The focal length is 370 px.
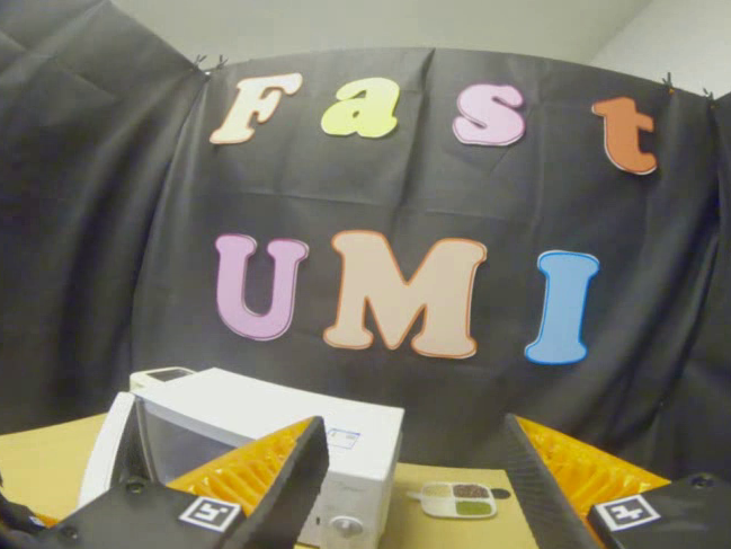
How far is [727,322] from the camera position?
528mm

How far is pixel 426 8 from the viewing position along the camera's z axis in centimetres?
132.9

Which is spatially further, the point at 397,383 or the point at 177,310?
the point at 177,310

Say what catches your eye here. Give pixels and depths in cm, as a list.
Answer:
- small divided dish [457,499]: 61.0 cm
- microwave oven [362,442]: 47.0 cm

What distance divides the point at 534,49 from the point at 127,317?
2.45 meters

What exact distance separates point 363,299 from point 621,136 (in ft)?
2.81

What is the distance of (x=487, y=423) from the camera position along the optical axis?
30.61 inches

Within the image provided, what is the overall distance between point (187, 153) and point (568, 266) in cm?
115.4

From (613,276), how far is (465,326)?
399 mm

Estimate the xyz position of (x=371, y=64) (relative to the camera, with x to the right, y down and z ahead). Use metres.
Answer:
(-0.008, -0.708, 0.915)

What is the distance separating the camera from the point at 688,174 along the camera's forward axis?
0.67m

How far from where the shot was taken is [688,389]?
1.979 feet

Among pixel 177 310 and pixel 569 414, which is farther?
pixel 177 310

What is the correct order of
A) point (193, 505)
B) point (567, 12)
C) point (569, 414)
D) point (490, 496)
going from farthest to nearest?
point (567, 12), point (569, 414), point (490, 496), point (193, 505)

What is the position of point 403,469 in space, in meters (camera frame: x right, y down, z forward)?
(0.076, 0.544, 0.769)

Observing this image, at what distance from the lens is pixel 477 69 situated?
843 mm

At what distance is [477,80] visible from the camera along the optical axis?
84.0 centimetres

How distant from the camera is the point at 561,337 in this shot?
753mm
